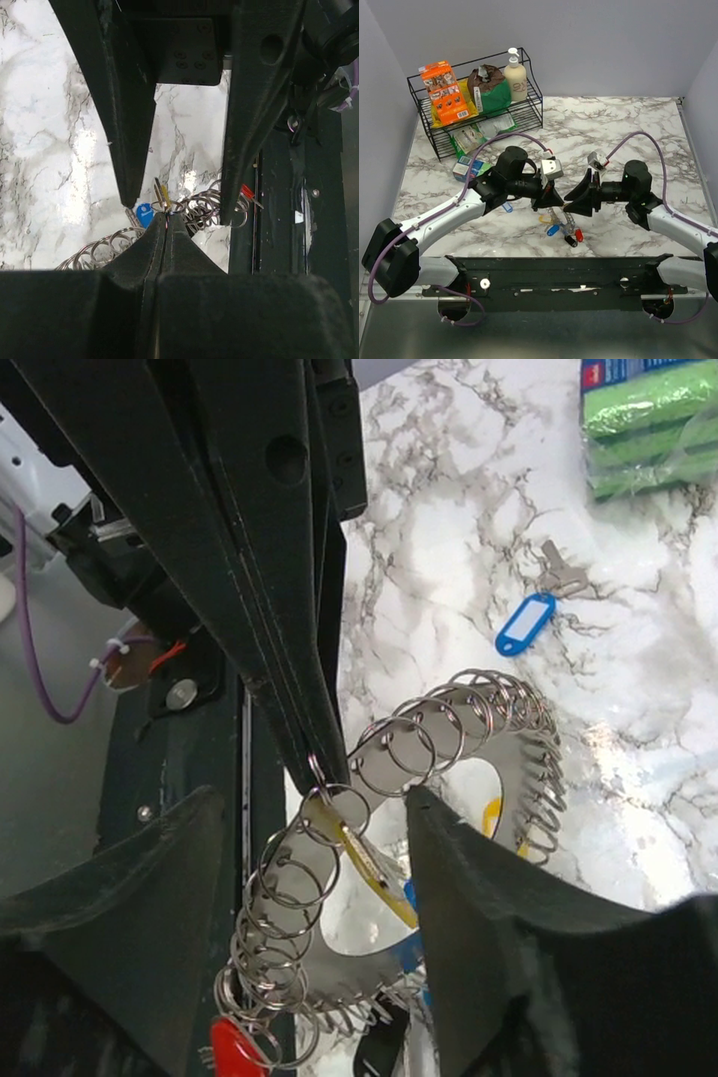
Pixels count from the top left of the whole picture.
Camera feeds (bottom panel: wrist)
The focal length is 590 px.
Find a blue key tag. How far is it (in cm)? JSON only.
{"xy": [524, 623], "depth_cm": 36.5}
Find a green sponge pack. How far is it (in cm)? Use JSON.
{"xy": [647, 419], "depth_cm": 33.9}
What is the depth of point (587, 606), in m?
0.356
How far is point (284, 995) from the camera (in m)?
0.179
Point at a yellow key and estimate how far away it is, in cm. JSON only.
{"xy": [380, 865], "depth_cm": 16.1}
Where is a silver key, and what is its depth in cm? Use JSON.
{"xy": [557, 562], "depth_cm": 38.3}
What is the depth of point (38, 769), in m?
0.522
